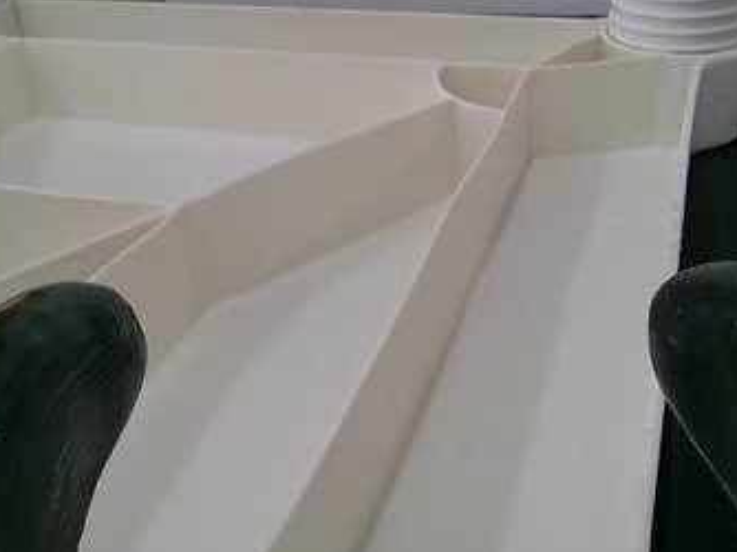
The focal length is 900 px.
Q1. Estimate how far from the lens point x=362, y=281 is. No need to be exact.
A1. about 10 inches

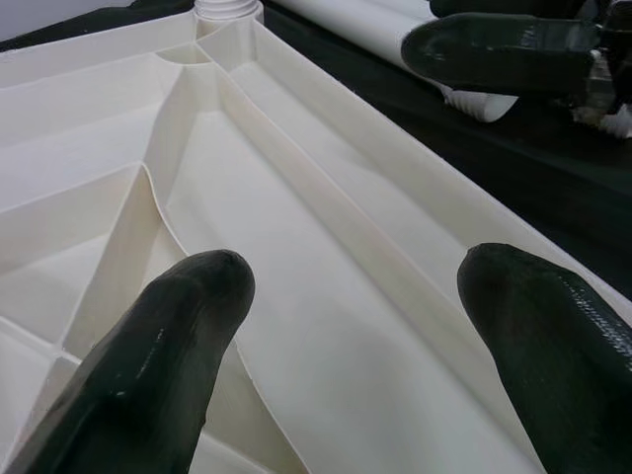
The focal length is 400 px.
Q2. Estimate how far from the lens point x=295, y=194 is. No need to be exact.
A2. about 8 inches

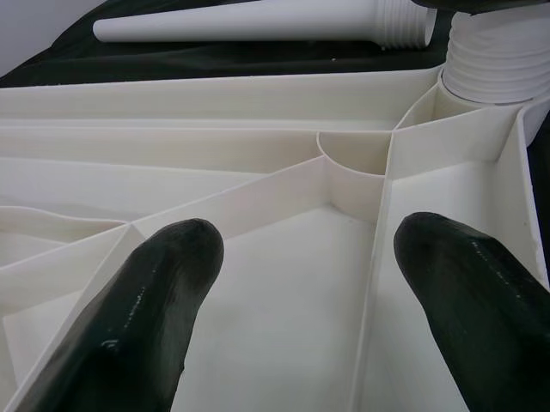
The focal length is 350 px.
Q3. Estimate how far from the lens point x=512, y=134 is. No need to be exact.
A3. about 6 inches

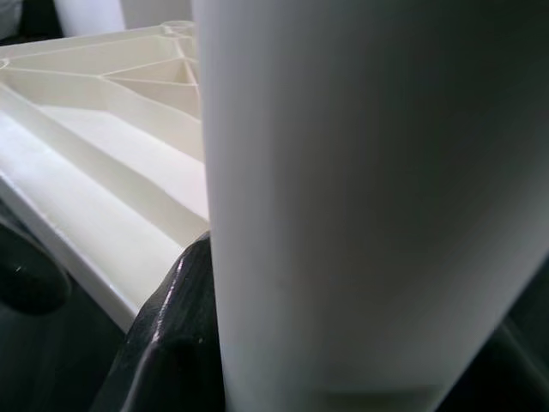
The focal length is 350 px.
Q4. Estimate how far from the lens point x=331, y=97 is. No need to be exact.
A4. about 2 inches

